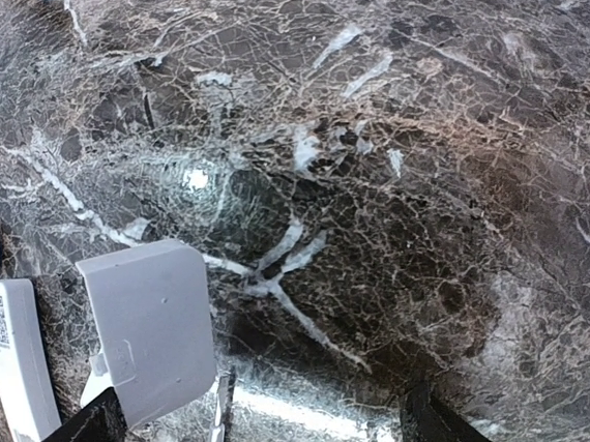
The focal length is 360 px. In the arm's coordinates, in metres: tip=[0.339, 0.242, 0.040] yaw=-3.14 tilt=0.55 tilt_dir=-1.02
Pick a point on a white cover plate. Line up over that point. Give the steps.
White cover plate: pixel (147, 327)
Where the gripper would land: (286, 374)
Offset right in the image ≈ -0.029 m
Offset up in the image ≈ 0.025 m
Image right, in the arm's axes = (cos(yaw), sin(yaw)) = (cos(-3.14), sin(-3.14)) = (-1.000, -0.002)
Image up, in the arm's axes = (-sin(yaw), cos(yaw)) = (0.002, -1.000)
Move = offset right * image right + offset up * image up = -0.029 * (-1.000, -0.002) + 0.025 * (0.002, -1.000) = (0.029, -0.025) m
Goal = tip + move = (0.339, 0.242) + (0.029, -0.025) = (0.368, 0.217) m
Length of the move = sqrt(0.029^2 + (-0.025)^2) = 0.038 m
Lined up to begin with (within 0.02 m)? 0.038 >= 0.02, so no
